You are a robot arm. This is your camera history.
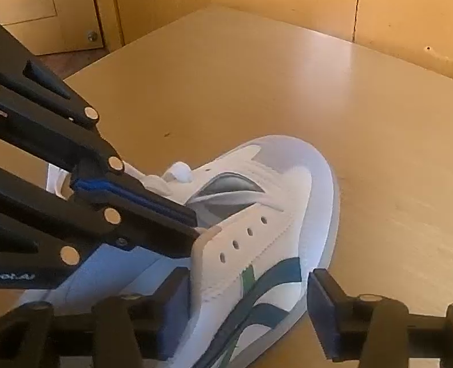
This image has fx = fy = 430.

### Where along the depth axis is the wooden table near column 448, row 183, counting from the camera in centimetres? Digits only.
33.2

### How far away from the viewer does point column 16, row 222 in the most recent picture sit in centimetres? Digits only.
10.9

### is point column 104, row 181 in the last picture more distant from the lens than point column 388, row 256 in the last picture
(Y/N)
N

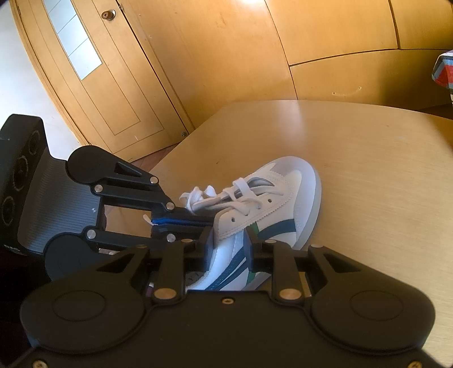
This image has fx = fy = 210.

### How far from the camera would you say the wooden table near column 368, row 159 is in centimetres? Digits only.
29.4

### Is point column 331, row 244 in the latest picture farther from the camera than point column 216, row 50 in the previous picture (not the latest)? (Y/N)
N

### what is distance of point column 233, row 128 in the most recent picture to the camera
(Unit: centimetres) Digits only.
50.8

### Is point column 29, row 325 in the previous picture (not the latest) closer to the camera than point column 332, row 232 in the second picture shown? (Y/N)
Y

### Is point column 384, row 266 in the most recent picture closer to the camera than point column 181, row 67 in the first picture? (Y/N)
Y

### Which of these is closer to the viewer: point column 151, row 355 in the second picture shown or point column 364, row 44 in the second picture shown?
point column 151, row 355 in the second picture shown

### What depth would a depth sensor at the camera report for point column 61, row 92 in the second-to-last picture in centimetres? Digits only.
15.1

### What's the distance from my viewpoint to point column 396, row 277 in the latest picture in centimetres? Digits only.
17.0

